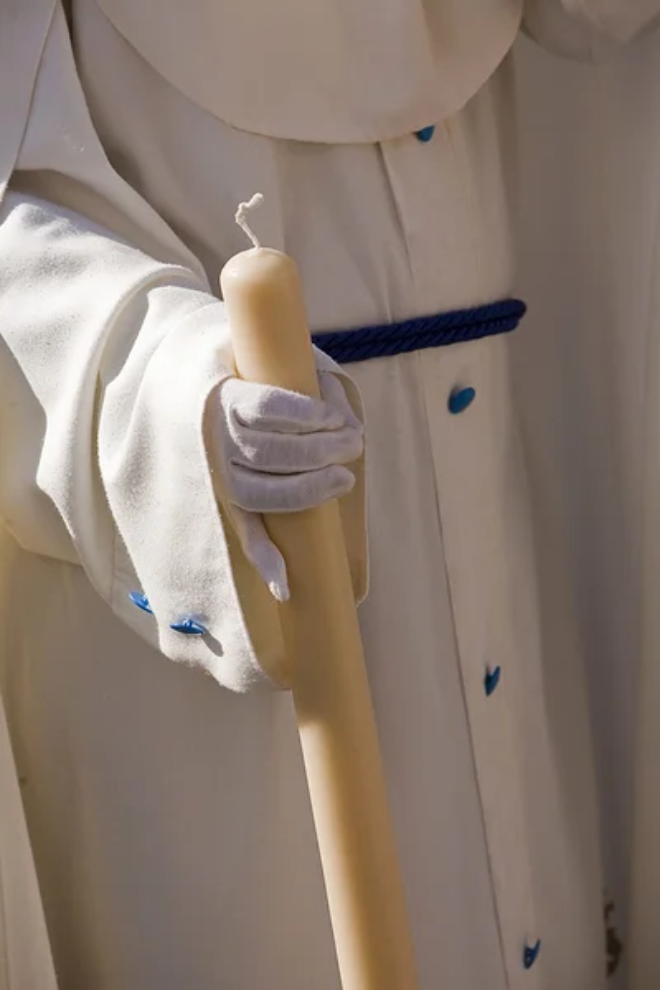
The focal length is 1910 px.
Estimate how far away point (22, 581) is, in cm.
115.4
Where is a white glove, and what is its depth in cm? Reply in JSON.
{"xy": [281, 459], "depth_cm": 87.5}
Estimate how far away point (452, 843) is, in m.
1.22
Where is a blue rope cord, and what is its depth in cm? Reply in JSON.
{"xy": [421, 332], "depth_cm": 115.4}
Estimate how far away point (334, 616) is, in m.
0.90
